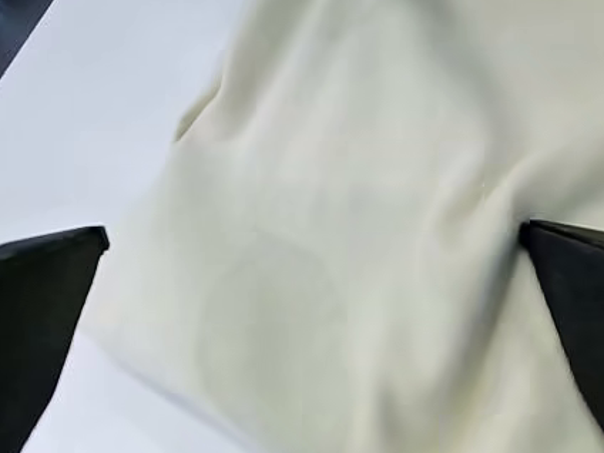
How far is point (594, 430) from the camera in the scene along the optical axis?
0.07 meters

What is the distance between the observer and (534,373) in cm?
8.2

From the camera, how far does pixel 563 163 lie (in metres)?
0.09

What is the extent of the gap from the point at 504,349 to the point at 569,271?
0.02 meters

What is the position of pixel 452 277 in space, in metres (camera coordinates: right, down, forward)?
(0.034, 0.011, 0.095)

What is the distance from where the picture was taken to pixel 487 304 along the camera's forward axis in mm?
90

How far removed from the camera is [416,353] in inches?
3.69

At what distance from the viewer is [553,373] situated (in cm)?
8.0

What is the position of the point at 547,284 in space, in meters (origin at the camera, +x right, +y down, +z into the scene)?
(0.048, 0.011, 0.080)

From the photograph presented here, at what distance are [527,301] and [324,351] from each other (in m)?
0.05

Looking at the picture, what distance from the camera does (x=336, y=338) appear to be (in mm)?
112

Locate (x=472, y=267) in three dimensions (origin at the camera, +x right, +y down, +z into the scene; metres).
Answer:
(0.038, 0.009, 0.093)

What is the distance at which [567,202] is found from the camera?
0.302ft

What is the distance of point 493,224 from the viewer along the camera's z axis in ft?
0.31
